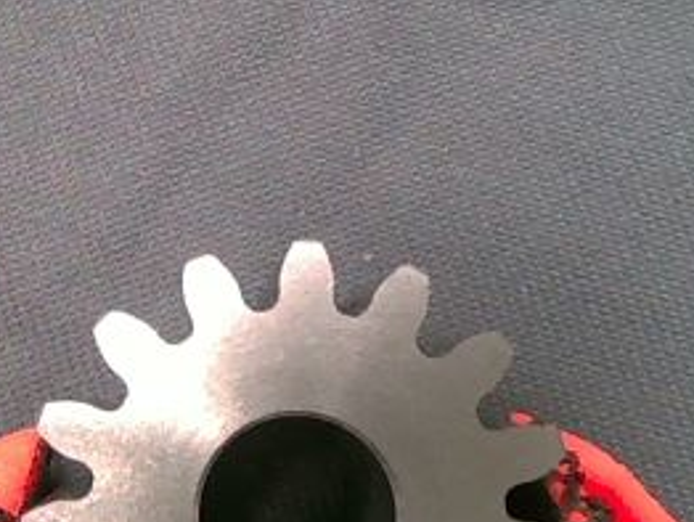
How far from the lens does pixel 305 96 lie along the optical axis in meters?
0.110

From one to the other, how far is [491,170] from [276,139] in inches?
0.92

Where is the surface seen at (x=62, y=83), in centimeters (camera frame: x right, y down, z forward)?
(-3.1, -1.9, 10.6)

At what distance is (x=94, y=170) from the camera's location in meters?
0.106

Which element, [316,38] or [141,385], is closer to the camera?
[141,385]

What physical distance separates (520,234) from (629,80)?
0.021 m

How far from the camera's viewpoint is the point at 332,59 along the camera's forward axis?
11.1cm

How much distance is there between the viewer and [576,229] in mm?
113

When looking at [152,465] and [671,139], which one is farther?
[671,139]

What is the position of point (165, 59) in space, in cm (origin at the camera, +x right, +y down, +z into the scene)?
(-2.0, -2.2, 10.8)

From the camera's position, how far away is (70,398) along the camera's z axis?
0.104 m

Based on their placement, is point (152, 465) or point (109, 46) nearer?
point (152, 465)

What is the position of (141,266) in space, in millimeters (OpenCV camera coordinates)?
(-22, 1, 106)

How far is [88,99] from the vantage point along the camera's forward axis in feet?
0.348

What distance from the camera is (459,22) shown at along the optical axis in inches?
4.45

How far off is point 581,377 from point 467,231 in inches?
0.75

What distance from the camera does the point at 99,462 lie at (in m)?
0.075

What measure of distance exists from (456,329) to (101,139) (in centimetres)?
4.3

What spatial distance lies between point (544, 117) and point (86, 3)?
5.1 centimetres

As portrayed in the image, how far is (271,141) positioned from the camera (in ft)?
0.357
